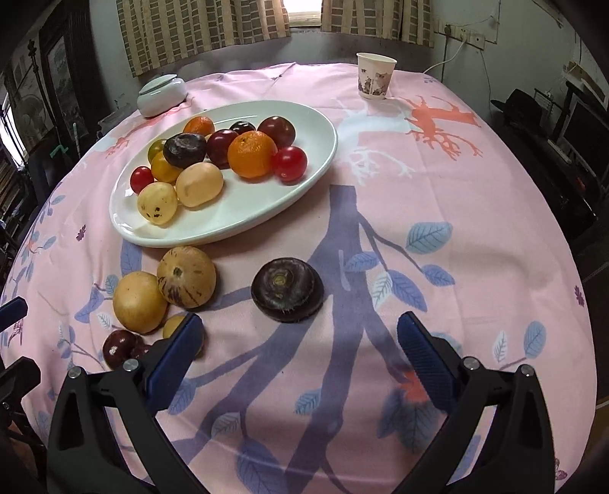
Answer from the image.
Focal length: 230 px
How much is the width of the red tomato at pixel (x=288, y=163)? around 3.1 cm
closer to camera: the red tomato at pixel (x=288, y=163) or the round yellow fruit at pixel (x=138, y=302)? the round yellow fruit
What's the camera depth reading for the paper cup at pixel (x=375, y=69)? around 29.5 cm
